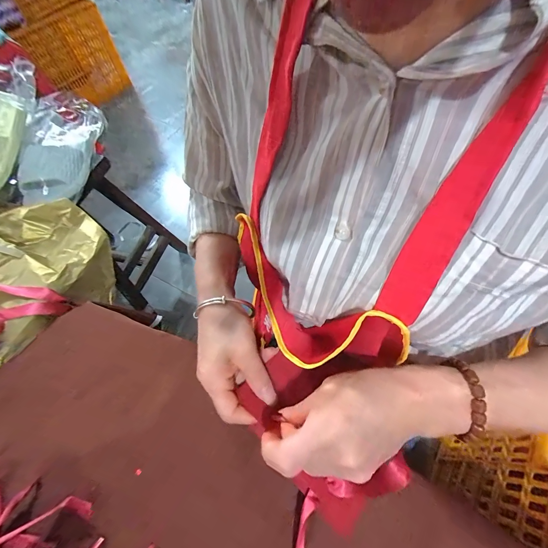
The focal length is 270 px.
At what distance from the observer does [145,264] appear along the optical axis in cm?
89.0

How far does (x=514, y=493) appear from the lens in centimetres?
43.0

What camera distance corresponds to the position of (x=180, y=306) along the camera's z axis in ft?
3.184

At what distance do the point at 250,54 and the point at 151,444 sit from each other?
34.8cm

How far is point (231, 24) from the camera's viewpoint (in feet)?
0.600

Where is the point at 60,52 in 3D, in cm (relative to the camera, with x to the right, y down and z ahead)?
(-123.7, -128.3, 157.9)

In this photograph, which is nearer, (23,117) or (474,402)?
(474,402)

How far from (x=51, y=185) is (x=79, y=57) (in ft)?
5.782

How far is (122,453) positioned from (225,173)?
30.4cm

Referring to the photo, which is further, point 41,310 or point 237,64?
point 41,310

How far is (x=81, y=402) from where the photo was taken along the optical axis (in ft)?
0.976

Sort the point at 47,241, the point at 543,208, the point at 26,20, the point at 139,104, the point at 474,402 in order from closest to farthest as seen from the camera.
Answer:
1. the point at 543,208
2. the point at 474,402
3. the point at 47,241
4. the point at 26,20
5. the point at 139,104

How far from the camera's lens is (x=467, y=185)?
13.0 cm

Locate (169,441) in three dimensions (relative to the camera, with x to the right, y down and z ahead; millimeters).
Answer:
(-107, 172, 279)

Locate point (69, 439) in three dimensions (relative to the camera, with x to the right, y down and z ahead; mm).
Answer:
(-209, 170, 280)

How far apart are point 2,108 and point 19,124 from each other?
0.112 ft

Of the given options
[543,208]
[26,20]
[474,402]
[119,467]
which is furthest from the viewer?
[26,20]

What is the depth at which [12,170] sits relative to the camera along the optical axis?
538 mm

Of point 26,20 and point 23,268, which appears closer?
point 23,268

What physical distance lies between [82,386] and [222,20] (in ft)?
1.209

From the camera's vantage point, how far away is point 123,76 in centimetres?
190.5

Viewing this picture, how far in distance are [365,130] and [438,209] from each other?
5.7 centimetres

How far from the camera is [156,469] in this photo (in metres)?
0.265
